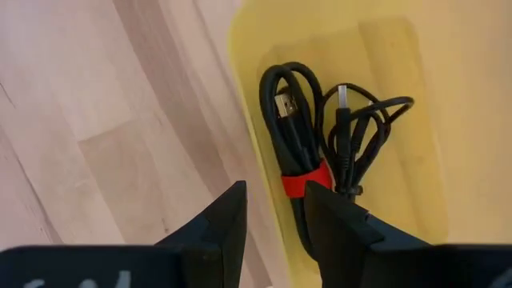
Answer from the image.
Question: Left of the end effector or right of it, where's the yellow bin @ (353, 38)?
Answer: right

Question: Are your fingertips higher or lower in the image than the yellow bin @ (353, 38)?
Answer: lower

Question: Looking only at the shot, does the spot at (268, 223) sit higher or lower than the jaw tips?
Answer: lower

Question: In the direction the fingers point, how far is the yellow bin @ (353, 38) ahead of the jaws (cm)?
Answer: 9.5

